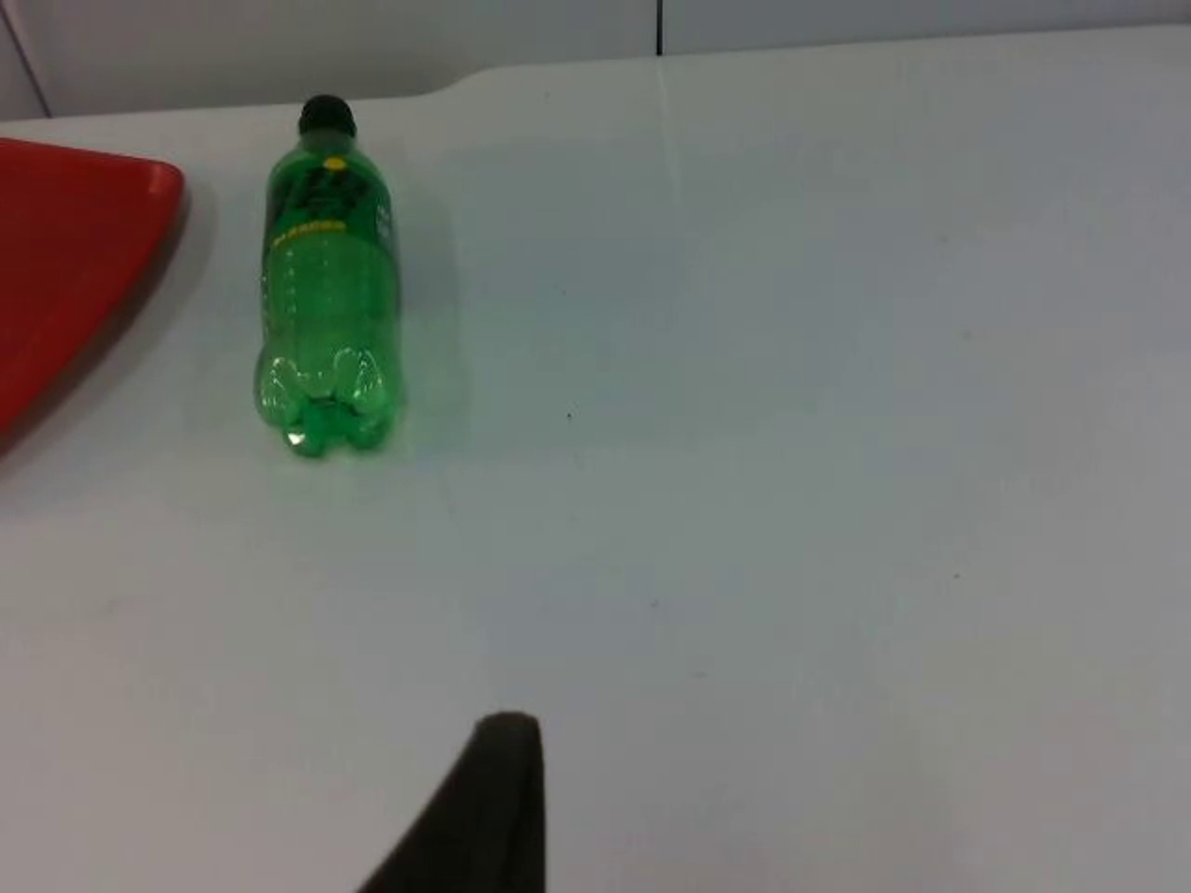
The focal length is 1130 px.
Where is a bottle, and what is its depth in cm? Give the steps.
Position in the image: (328, 380)
Opposite edges: (263, 277), (397, 273)
Apparent size = √((397 - 263)² + (277 - 273)²) = 134 px
Real size ≈ 6.1 cm
Distance = focal length · real size / apparent size = 1130 · 6.1 / 134 = 51.4 cm
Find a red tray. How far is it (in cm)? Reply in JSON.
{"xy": [84, 214], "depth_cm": 63.5}
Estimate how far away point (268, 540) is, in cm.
48.8
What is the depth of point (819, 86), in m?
0.701
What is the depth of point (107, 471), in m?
0.517
